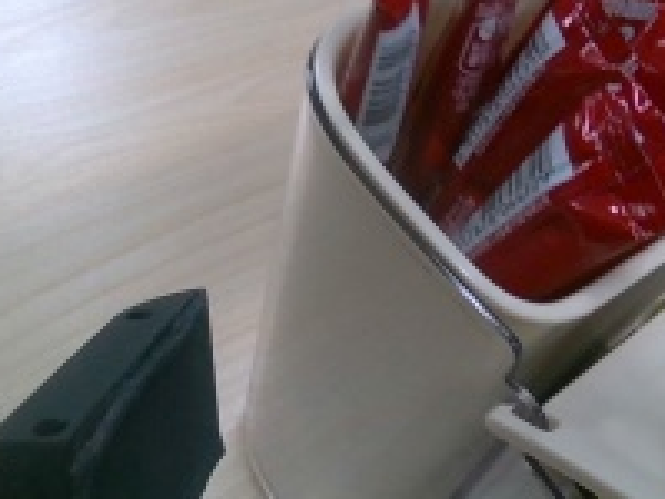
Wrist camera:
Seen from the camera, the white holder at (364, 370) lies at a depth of 139 millimeters.
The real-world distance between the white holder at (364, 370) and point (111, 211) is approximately 165 millimeters.
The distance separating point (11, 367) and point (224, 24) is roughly 208 millimeters.
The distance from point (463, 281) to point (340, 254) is 31 millimeters.
